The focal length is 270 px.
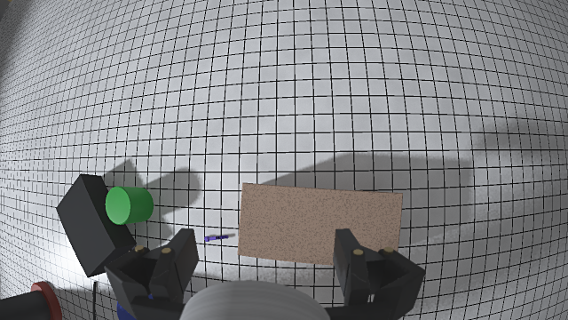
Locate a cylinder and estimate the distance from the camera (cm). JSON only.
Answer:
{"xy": [129, 204], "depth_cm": 25.2}

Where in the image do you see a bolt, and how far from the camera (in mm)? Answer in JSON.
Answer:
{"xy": [216, 237], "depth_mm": 274}

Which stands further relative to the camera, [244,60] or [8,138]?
[8,138]

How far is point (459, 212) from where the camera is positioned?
24.4 centimetres

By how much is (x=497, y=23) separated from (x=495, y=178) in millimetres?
223

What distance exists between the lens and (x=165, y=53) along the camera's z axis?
1.048 ft

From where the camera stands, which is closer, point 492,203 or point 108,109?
point 492,203

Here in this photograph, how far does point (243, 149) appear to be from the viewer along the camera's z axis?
0.286 m

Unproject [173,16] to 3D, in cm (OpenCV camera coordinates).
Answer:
(-16.0, -20.8, 32.7)

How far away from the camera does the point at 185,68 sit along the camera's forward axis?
1.020 ft

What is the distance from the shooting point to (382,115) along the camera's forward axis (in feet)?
0.883

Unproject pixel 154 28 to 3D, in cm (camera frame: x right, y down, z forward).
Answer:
(-19.0, -19.3, 32.9)

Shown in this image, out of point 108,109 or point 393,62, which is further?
point 108,109

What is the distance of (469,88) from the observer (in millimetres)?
257

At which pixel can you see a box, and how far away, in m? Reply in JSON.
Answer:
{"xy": [313, 221], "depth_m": 0.211}

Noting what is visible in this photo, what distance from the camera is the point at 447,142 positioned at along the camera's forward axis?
0.836 feet

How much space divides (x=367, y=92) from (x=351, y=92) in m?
0.019

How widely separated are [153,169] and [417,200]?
303mm

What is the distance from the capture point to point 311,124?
0.279 meters

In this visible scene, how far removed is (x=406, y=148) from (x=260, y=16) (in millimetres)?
237
